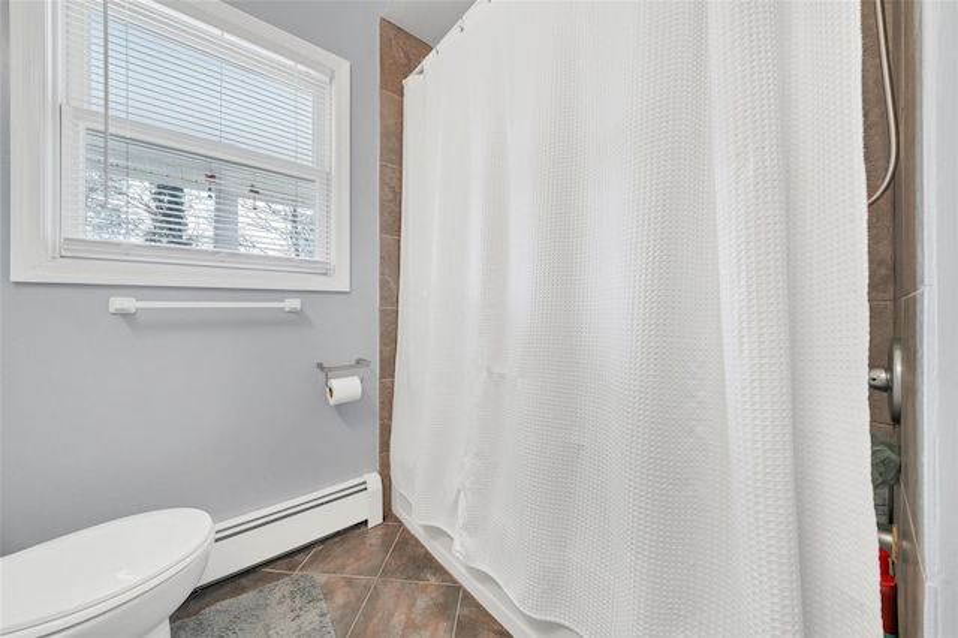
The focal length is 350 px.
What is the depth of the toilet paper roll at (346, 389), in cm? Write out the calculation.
Edge pixels: (326, 391), (362, 391)
True span ≈ 14.8 cm
Apparent span = 362 - 326 = 36 px
Depth = focal length × true span / apparent span = 350 × 14.8 / 36 = 143.9 cm
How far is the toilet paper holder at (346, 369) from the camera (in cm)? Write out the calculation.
Edge pixels: (317, 368), (371, 363)
True span ≈ 22.7 cm
Apparent span = √((371 - 317)² + (368 - 363)²) = 54 px
Depth = focal length × true span / apparent span = 350 × 22.7 / 54 = 147.1 cm
